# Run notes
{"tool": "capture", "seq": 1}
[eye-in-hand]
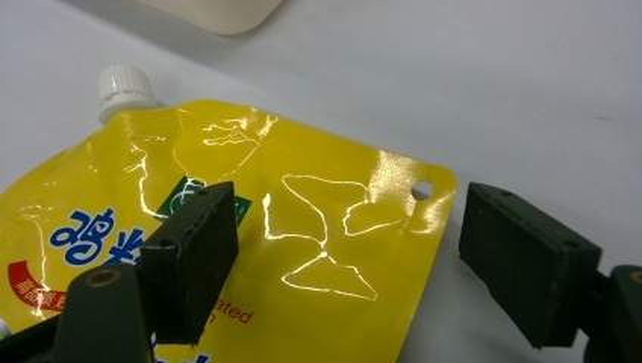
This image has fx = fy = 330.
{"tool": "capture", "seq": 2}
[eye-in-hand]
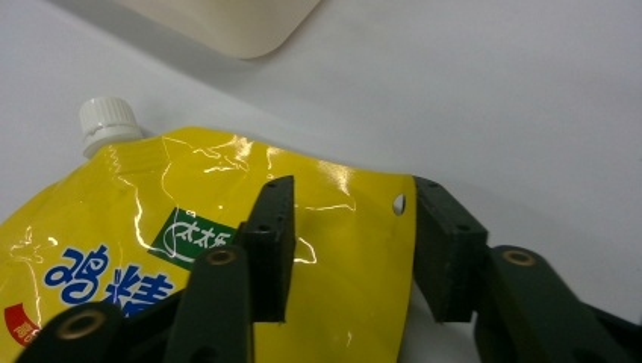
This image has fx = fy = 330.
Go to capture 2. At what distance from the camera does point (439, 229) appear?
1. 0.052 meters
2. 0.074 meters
2.
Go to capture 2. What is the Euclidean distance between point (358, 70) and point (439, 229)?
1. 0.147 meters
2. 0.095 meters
2.
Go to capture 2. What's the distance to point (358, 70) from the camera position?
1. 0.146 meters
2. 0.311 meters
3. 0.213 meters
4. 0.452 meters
1.
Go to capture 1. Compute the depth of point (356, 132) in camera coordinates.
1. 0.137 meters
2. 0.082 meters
1.
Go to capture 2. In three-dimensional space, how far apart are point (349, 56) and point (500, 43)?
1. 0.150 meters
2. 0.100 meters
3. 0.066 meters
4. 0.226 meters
3.
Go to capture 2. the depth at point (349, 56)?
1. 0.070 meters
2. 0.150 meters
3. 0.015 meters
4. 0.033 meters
2.
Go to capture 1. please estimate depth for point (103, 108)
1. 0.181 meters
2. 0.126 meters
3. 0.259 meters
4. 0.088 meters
2.
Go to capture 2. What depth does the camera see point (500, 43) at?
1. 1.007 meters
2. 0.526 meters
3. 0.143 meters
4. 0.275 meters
3.
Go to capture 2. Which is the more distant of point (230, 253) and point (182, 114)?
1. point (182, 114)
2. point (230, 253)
1.
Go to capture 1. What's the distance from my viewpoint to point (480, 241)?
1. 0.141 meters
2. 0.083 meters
2.
